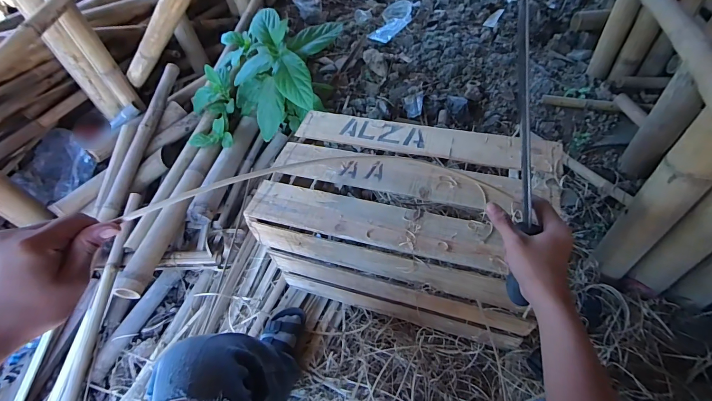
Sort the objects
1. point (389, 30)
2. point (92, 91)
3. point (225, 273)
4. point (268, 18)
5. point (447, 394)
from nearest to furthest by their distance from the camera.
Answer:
point (447, 394) < point (225, 273) < point (268, 18) < point (92, 91) < point (389, 30)

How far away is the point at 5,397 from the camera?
0.89 metres

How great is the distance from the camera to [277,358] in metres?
0.70

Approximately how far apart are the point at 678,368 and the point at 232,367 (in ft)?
2.77

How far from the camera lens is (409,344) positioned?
32.05 inches

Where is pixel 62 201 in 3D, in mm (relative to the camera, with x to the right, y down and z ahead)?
(-956, 4, 1098)

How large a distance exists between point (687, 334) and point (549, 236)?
0.70 metres

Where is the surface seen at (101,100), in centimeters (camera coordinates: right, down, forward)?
(-96.8, -38.0, 128.0)

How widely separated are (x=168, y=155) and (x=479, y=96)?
122.5cm

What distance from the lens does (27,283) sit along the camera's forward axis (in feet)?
0.88

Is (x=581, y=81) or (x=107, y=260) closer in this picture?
(x=107, y=260)

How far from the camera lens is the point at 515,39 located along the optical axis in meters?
1.61

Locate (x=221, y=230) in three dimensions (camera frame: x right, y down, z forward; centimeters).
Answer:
(-42.7, 9.4, 106.8)

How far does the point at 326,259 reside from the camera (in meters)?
0.71

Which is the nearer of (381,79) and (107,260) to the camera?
(107,260)

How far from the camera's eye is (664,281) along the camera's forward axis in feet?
2.55

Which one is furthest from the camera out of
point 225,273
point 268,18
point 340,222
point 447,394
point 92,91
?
point 92,91

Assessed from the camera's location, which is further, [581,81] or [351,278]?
[581,81]

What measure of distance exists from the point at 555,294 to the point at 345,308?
0.64 m

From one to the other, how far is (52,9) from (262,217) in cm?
94.9

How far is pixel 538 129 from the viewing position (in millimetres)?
1268

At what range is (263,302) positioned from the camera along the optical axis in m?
0.93

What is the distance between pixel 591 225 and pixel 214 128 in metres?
1.25
